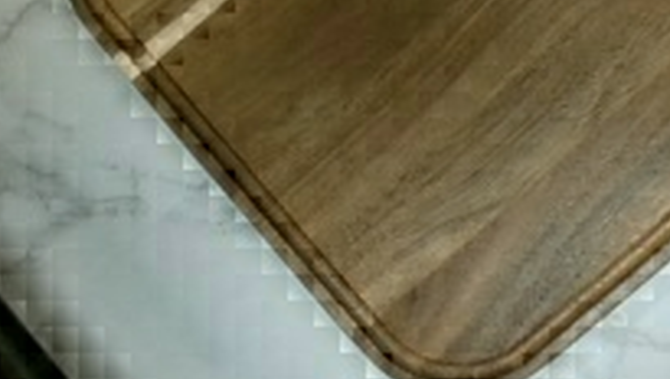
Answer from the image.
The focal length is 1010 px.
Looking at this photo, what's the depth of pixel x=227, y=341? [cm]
48.5 cm.

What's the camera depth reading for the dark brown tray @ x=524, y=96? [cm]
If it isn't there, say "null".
The dark brown tray @ x=524, y=96 sits about 44.4 cm away.

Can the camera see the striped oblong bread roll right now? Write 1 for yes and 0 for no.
0

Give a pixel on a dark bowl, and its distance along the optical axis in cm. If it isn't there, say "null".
null

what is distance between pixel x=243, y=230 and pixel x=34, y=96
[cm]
I'd say 12.0 cm.

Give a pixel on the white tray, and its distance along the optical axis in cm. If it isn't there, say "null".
null

